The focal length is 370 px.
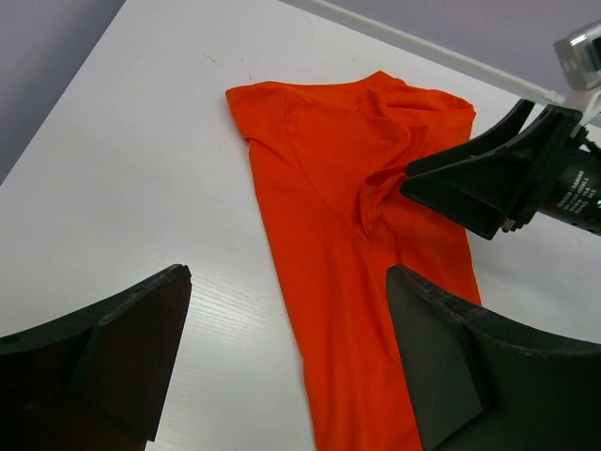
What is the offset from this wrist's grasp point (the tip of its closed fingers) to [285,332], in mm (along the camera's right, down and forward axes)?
(-12, 86, 220)

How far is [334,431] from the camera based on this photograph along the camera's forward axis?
34.4 cm

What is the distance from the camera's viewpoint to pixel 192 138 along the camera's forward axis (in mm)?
419

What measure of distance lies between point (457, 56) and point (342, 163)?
268mm

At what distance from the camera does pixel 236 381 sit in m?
0.348

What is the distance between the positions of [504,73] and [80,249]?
0.601m

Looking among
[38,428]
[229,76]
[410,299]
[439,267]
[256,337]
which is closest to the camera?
[38,428]

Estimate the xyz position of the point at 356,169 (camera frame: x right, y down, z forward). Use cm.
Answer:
(6.3, -7.2, 43.3)

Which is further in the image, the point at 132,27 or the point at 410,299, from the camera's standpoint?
the point at 132,27

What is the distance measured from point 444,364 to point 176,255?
12.96 inches

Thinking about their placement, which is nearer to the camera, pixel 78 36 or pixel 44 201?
pixel 44 201

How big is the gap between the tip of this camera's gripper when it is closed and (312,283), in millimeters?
240

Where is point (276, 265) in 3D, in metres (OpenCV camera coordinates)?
(-0.028, 0.036, 0.386)

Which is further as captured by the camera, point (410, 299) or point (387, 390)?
point (387, 390)

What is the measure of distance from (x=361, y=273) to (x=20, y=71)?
0.424 m

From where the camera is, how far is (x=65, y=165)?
385 millimetres

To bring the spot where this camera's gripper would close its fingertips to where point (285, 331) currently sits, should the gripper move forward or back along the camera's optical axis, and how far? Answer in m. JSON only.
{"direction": "forward", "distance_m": 0.221}

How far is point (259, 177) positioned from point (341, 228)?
107mm

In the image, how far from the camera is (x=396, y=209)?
42.3cm

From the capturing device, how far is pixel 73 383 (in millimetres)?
75

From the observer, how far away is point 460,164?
0.900 feet

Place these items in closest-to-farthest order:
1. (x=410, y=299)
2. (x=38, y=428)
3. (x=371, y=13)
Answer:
(x=38, y=428) → (x=410, y=299) → (x=371, y=13)

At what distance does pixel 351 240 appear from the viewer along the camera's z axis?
0.406 m

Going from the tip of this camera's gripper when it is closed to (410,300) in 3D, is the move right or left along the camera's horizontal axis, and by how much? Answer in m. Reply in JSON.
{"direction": "right", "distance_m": 0.040}

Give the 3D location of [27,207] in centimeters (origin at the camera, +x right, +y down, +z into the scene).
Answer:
(-27.7, -2.4, 36.5)

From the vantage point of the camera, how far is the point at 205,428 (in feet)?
1.087

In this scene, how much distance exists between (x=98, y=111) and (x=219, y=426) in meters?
0.358
